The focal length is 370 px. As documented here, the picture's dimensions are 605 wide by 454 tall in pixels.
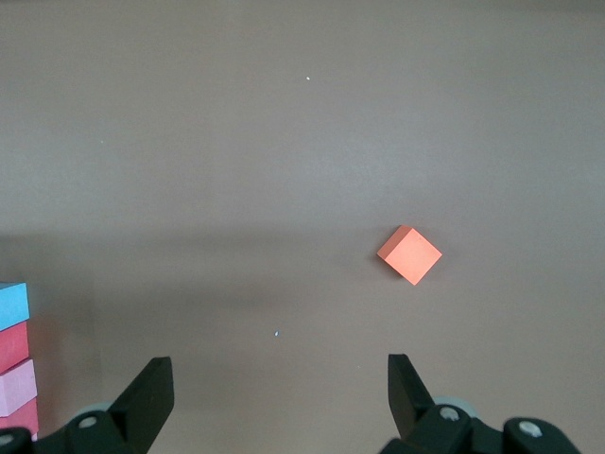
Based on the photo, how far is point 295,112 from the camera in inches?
22.25

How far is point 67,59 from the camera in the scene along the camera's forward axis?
561mm

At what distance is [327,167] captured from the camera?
1.877 ft

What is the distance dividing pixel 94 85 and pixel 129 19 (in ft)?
0.38

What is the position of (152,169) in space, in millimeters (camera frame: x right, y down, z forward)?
(-239, -93, 574)

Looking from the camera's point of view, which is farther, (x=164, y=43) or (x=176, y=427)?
(x=176, y=427)

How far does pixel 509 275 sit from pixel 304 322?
33.9cm

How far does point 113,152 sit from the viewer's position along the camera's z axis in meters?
0.57

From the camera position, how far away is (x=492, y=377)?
0.60 metres

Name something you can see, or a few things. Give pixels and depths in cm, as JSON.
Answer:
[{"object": "orange cube", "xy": [410, 255], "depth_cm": 52.4}]

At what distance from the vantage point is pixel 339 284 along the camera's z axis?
588 millimetres

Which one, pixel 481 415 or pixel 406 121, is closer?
pixel 406 121

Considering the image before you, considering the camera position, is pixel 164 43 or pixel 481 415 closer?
pixel 164 43

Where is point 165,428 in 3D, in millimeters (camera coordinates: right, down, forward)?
(-233, 337, 610)

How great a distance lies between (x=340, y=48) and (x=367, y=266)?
0.34 metres

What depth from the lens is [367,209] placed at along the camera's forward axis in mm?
577

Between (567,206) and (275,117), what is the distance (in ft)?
1.58

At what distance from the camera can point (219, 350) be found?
598 millimetres
